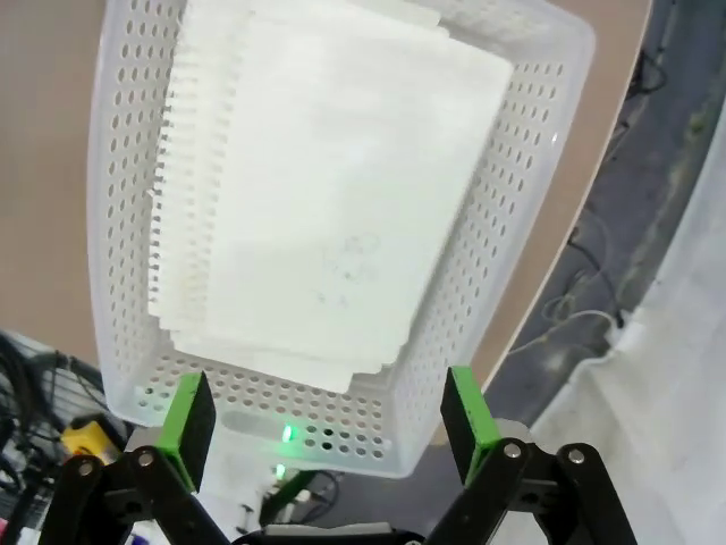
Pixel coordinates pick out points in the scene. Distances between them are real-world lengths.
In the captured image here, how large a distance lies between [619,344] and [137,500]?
58.24 inches

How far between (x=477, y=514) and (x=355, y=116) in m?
0.212

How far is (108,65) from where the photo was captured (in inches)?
5.65

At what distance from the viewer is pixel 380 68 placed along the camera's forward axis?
0.698 feet

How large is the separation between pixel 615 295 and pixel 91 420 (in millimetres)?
1512

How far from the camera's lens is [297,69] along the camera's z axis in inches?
8.26

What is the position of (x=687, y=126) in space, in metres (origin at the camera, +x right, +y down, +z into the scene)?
(1.069, -0.515, 0.988)

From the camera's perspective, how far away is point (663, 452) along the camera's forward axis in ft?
2.906

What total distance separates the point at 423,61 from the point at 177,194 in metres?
0.161

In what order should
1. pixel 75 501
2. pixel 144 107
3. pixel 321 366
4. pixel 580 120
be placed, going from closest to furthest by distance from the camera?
pixel 75 501, pixel 144 107, pixel 580 120, pixel 321 366

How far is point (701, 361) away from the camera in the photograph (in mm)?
896

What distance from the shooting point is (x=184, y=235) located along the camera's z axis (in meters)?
0.239

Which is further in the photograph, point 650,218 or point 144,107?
point 650,218

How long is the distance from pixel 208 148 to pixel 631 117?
49.93 inches

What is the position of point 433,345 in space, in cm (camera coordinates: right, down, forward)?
(4.4, 4.0, 25.6)

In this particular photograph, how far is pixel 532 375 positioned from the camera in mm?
1395

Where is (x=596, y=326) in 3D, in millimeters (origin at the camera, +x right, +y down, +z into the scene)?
(826, 156, 1308)

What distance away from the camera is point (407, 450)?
25.6cm

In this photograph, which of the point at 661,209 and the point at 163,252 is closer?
the point at 163,252

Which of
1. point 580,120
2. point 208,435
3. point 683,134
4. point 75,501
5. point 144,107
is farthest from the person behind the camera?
point 683,134

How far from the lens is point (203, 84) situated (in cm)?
19.5

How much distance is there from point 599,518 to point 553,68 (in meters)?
0.185
